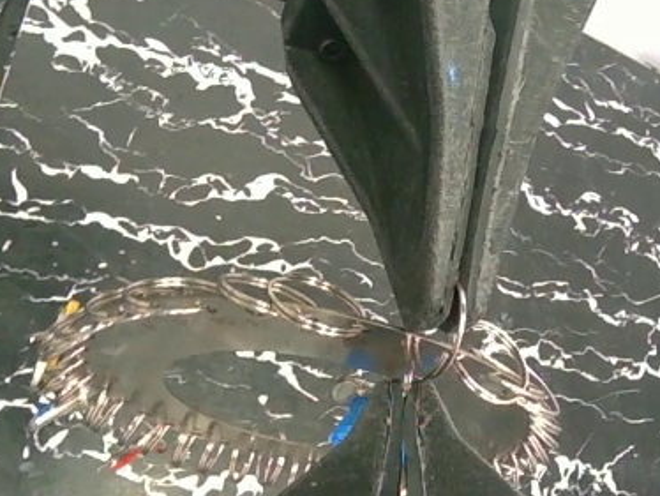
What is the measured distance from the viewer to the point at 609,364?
23.90 inches

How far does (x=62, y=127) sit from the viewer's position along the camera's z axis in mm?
479

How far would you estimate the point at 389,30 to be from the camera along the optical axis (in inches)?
5.74

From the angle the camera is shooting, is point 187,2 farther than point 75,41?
Yes

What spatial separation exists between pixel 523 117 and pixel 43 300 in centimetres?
37.0

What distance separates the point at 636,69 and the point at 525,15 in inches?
29.82

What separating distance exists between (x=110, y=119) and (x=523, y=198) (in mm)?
358

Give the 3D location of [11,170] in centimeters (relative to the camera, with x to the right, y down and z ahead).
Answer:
(-19.5, -4.7, 45.5)

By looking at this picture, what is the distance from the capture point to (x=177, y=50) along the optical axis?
53.8 centimetres

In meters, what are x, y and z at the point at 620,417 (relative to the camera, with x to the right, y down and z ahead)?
(0.262, 0.153, 0.590)

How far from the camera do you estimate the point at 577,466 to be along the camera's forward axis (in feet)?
1.805

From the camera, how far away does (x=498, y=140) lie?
131mm

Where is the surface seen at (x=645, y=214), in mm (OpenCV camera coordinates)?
(334, -37, 706)

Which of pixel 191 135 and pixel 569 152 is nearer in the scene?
pixel 191 135

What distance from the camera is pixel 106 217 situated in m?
0.468

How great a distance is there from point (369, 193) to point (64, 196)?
0.357m

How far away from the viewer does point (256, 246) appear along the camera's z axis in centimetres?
50.5

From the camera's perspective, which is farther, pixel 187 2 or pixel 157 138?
pixel 187 2

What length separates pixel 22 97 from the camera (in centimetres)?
47.6

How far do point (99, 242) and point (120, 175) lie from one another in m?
0.051

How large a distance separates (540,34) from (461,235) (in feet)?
0.133

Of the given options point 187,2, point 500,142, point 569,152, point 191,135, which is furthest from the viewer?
point 569,152

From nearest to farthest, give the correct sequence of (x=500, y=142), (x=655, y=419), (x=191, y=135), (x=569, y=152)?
1. (x=500, y=142)
2. (x=191, y=135)
3. (x=655, y=419)
4. (x=569, y=152)
